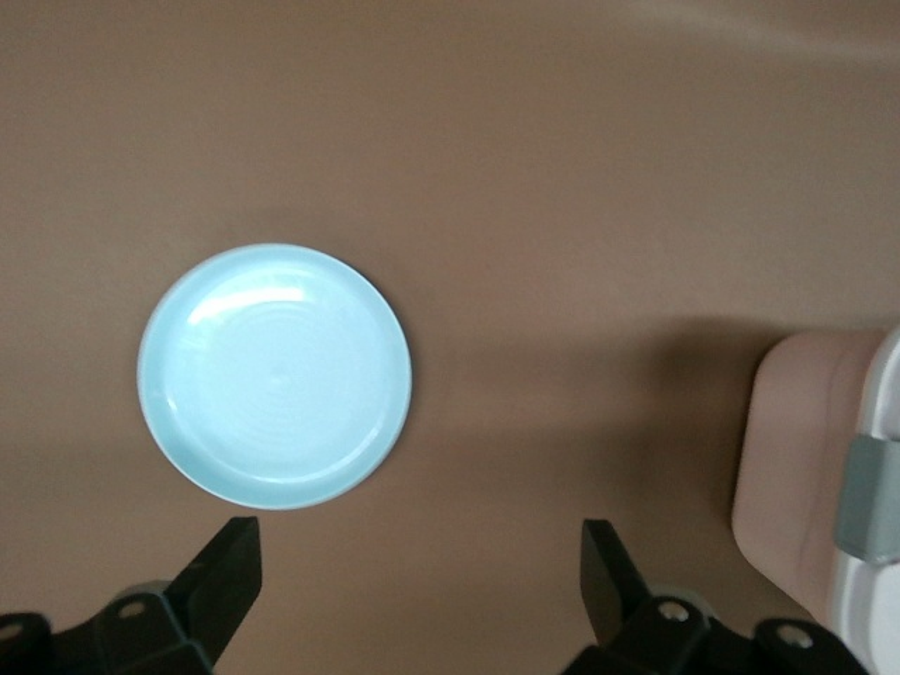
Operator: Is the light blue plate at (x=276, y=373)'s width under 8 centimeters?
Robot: nope
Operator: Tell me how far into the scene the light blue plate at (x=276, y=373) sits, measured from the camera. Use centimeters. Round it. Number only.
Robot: 39
